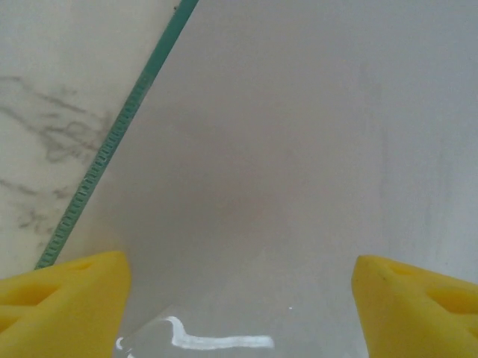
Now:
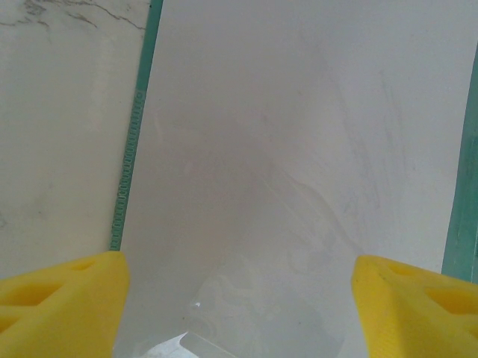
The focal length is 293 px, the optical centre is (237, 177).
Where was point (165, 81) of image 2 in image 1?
[273, 261]
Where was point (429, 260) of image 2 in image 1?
out of view
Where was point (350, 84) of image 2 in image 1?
[447, 229]
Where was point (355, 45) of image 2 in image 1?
[458, 188]
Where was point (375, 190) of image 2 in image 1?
hidden
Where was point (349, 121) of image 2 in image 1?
[439, 267]
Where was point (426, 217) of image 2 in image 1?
out of view
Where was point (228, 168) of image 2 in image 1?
[319, 332]
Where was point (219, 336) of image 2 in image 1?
out of view
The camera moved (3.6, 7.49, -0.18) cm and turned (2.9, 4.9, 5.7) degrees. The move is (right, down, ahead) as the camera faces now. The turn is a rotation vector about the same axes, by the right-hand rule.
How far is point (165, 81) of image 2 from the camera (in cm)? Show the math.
Same point in image 1: (273, 261)
Lens distortion: small
Without the rotation = (273, 261) rotated by (-2.9, -4.9, -5.7) degrees = (257, 274)
Parallax in y = 274 - 81 = 193 px
Pixels from centre = 274 - 177 = 97 px
Depth = (focal length · move down - pixels from centre · move ahead) / parallax = (293 · 7.49 - 97 · (-0.18)) / 193 = (2194.57 - (-17.46)) / 193 = 2212.03 / 193 = 11.5 cm
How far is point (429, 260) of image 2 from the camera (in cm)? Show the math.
Same point in image 1: out of view, so can't triangulate
Estimated depth ≈ 19.8 cm
